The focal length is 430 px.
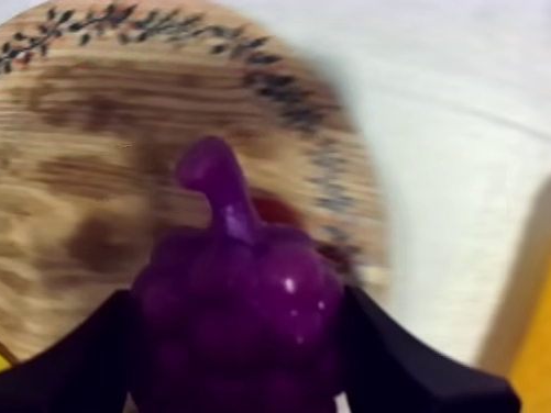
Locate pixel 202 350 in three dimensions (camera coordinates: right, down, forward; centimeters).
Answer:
(-1.8, 3.6, 10.1)

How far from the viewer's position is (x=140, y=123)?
21.0cm

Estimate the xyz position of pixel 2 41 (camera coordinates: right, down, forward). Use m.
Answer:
(-0.152, -0.094, 0.192)

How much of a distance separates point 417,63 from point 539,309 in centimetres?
17.4

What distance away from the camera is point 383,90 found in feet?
0.737

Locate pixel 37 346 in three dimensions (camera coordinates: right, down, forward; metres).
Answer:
(-0.135, 0.081, 0.208)

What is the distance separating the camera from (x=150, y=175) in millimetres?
212

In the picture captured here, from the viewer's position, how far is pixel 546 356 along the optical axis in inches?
7.95

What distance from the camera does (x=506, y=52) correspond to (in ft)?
0.763

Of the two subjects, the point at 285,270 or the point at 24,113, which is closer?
the point at 285,270

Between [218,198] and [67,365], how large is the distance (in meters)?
0.053

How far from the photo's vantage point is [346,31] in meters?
0.221

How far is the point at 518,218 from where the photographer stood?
23.8 centimetres

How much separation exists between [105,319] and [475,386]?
87mm

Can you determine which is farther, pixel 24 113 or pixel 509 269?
pixel 509 269

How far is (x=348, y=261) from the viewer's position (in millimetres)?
215

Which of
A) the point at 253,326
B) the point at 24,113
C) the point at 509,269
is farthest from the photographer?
the point at 509,269

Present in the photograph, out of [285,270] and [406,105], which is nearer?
[285,270]

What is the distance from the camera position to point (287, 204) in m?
0.214

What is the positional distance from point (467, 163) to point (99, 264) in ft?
0.704

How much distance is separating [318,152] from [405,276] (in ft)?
0.282

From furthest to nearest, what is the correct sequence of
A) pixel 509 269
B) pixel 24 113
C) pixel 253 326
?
1. pixel 509 269
2. pixel 24 113
3. pixel 253 326

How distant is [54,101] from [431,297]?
238mm
